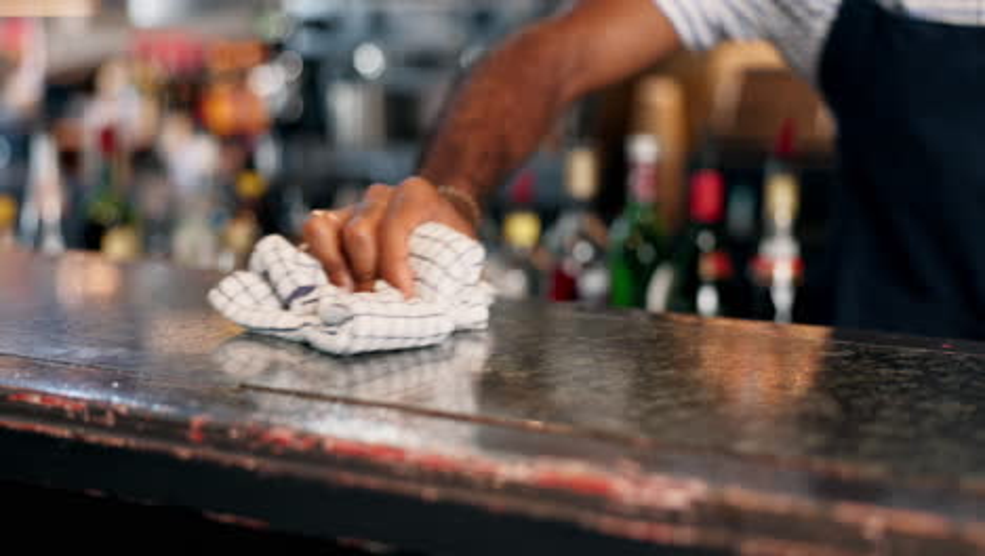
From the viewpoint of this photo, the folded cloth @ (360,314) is 0.988 meters away.
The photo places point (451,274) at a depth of 1.080 meters.
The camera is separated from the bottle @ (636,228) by 2.065 meters.
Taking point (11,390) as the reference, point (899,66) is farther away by 0.563 meters.
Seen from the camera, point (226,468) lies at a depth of 0.857 meters.
